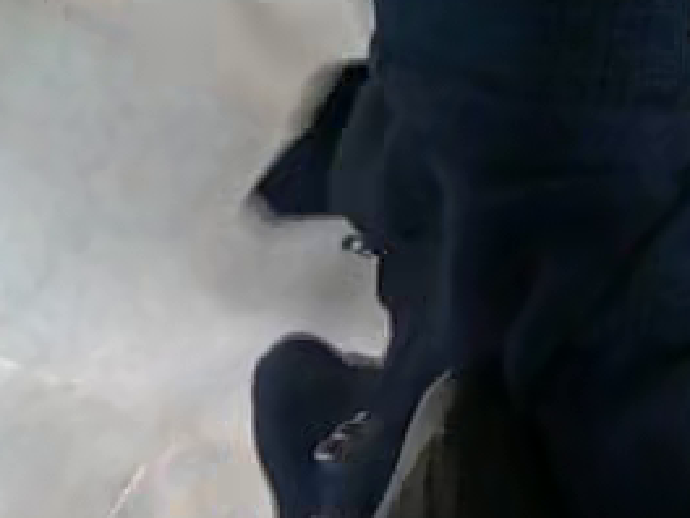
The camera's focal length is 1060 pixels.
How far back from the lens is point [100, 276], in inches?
About 32.7 in.
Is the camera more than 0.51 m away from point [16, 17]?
Yes.
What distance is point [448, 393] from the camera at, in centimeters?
About 7.1 cm.
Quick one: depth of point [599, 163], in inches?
About 2.9 in.
